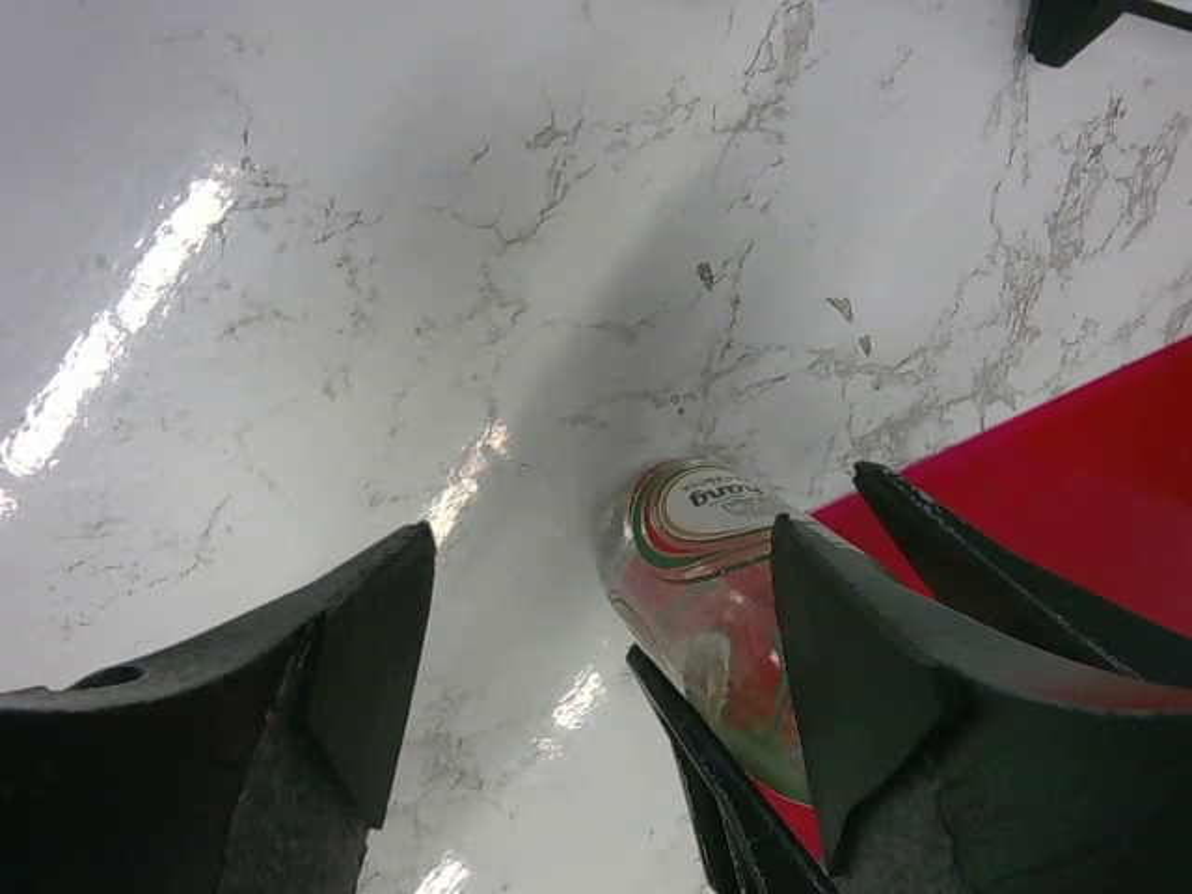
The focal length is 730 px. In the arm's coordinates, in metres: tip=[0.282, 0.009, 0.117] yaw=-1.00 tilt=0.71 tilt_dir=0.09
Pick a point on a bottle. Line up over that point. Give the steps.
Bottle: at (717, 615)
Where the gripper would land: (483, 427)
Gap right in the image ≈ 0.037 m
Gap up in the image ≈ -0.031 m
Image right, in the arm's axes = (cos(yaw), sin(yaw)) = (cos(-1.00), sin(-1.00)) = (0.540, -0.841)
Image up, in the arm's axes = (-sin(yaw), cos(yaw)) = (0.841, 0.540)
Move = gap right · image right + gap up · image up = 0.037 · (0.540, -0.841) + (-0.031) · (0.841, 0.540) = (-0.006, -0.048) m
Goal = tip + move = (0.282, 0.009) + (-0.006, -0.048) = (0.276, -0.039) m
Distance to move = √((-0.006)² + (-0.048)²) = 0.048 m
Lined up before the move (within 0.02 m)? 0.048 ≥ 0.02, so no
